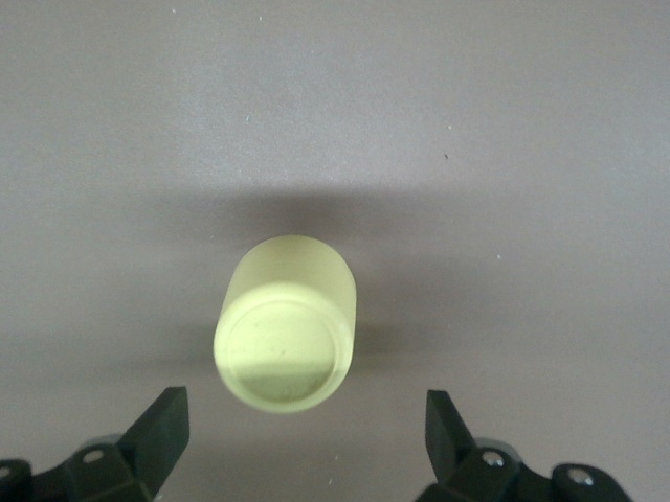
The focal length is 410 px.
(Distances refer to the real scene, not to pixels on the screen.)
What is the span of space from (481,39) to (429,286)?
0.146m

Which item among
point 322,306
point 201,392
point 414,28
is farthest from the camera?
point 201,392

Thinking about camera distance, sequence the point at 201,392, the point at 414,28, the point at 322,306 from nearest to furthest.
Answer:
the point at 322,306 → the point at 414,28 → the point at 201,392

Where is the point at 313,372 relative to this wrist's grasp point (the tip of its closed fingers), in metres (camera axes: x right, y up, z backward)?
(0.001, 0.010, -0.002)

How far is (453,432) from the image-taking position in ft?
0.388

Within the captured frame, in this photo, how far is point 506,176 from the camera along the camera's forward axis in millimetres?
242

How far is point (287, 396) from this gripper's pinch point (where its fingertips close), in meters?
0.011

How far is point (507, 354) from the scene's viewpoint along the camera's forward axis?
26.0 centimetres

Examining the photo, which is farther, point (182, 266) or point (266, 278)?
point (182, 266)

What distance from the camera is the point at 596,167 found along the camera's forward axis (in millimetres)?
244

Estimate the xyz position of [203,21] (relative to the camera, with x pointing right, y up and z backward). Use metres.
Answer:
(-0.073, 0.125, -0.217)

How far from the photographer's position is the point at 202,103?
0.224 m

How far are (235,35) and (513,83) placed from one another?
160 mm

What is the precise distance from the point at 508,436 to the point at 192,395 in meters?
0.209

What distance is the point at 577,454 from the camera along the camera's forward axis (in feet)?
0.904

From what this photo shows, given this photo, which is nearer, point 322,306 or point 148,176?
point 322,306

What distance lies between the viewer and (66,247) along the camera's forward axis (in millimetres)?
232

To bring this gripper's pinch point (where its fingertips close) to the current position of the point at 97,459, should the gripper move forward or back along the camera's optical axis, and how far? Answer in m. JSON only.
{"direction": "back", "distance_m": 0.059}

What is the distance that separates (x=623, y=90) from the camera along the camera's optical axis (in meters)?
0.238

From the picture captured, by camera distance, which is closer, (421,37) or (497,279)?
(421,37)

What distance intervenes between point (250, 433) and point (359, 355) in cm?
8.7

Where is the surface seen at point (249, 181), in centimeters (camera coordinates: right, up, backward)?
(-5.1, 4.1, -23.3)

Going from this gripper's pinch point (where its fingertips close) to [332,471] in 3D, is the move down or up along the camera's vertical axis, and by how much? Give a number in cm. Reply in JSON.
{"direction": "down", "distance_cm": 8.5}

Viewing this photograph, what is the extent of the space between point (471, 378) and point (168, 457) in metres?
0.193

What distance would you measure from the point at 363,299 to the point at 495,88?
0.146 metres

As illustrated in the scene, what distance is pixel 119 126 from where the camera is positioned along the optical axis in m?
0.223

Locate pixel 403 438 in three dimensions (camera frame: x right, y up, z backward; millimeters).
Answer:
(43, -123, -266)
